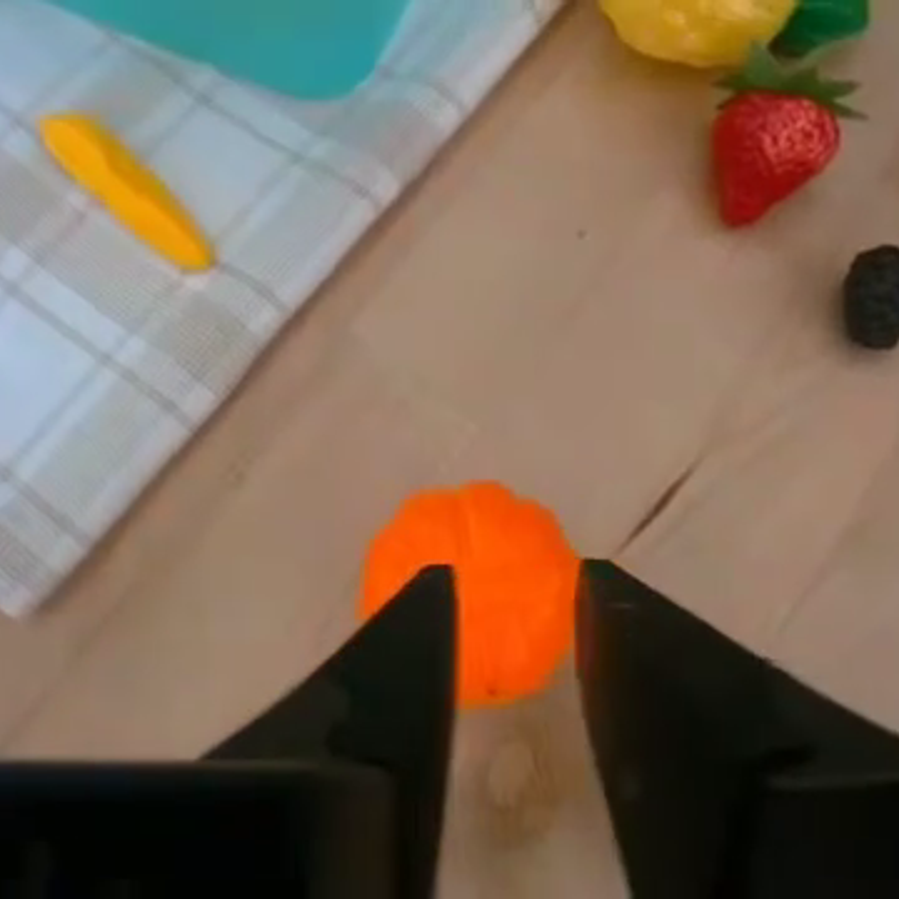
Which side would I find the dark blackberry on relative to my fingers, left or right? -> right
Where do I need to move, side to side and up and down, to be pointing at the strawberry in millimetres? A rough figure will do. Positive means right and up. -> +82, +61
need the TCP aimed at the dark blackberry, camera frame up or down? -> up
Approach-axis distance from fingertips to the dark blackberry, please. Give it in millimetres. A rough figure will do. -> 115
